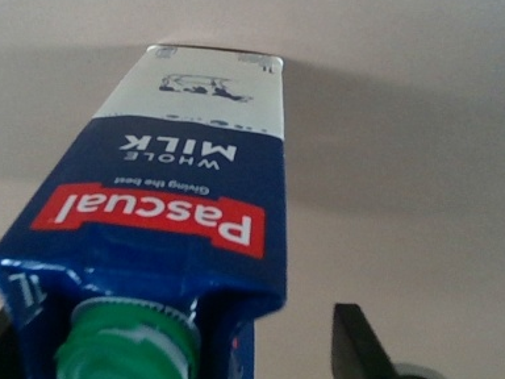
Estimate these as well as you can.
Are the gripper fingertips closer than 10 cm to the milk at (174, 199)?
yes
